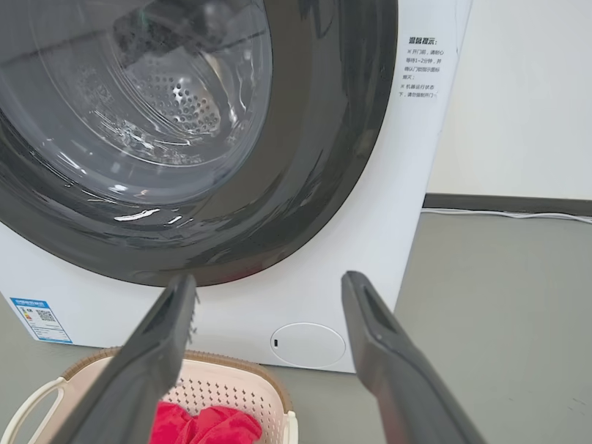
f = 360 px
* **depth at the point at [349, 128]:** 0.340 m.
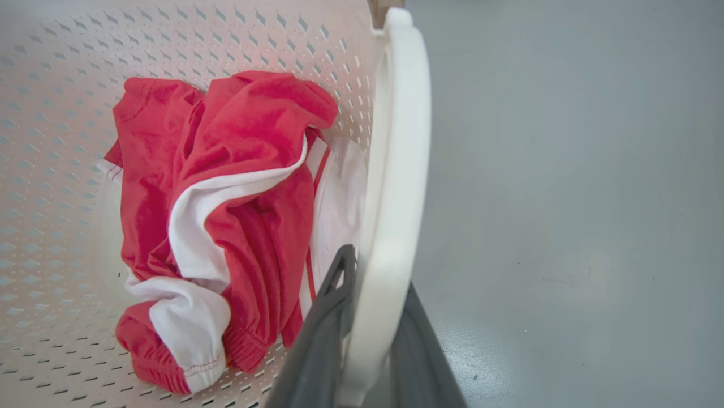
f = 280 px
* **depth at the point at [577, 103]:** 0.271 m.
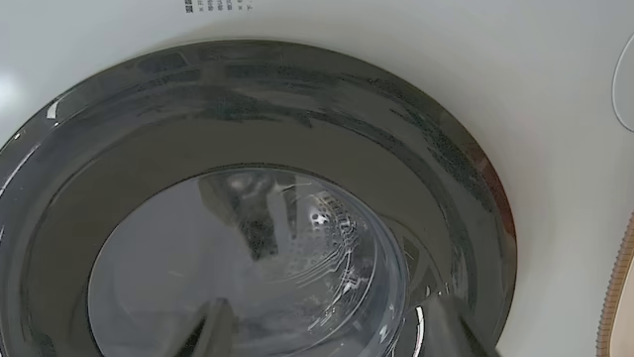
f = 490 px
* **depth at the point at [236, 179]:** 0.466 m.
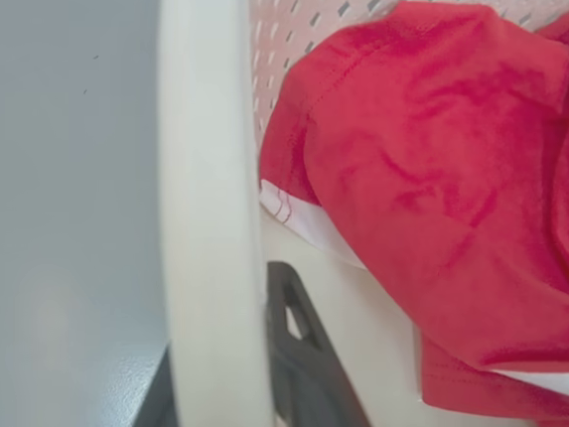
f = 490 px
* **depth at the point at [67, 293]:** 0.380 m.
